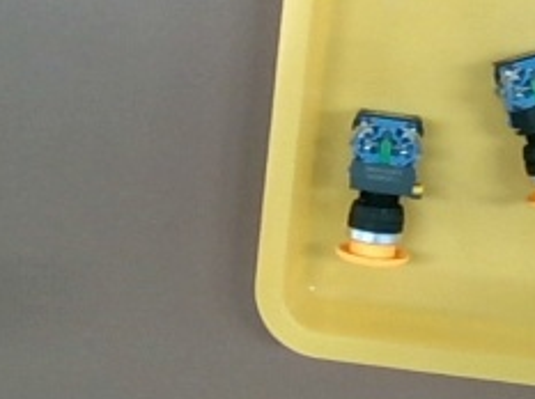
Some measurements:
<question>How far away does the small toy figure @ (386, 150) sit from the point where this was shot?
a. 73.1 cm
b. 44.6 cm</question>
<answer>b. 44.6 cm</answer>
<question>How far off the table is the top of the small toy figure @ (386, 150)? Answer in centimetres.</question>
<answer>3.2 cm</answer>
